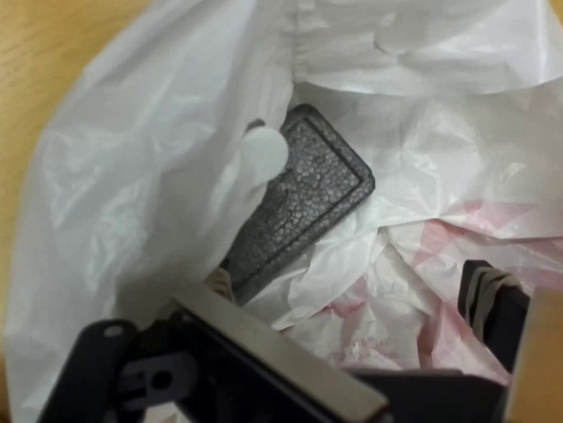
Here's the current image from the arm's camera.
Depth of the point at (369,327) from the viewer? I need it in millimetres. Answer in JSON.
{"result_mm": 232}

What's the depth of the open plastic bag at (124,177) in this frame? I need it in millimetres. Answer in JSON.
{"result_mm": 121}

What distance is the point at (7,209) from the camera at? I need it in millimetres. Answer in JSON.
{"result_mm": 208}

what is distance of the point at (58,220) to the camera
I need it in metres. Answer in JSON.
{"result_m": 0.120}

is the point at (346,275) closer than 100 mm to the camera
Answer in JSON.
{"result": false}

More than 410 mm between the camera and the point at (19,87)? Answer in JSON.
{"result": false}

